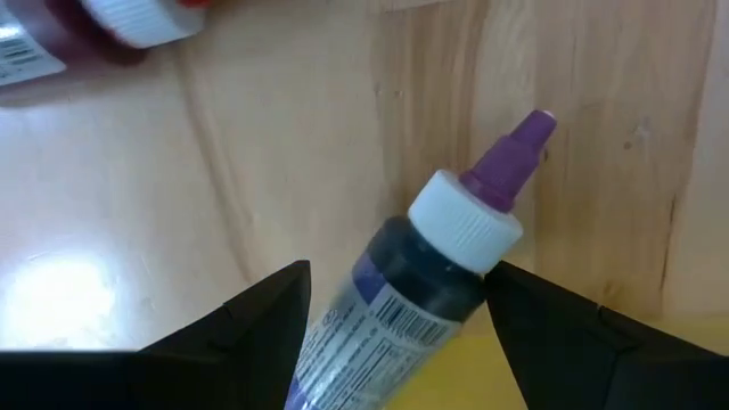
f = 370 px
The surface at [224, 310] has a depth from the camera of 7 cm.
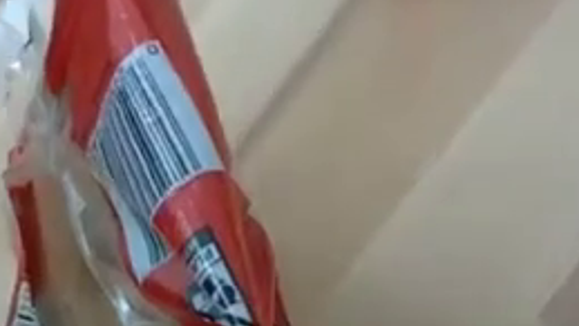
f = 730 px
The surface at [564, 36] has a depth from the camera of 21 cm.
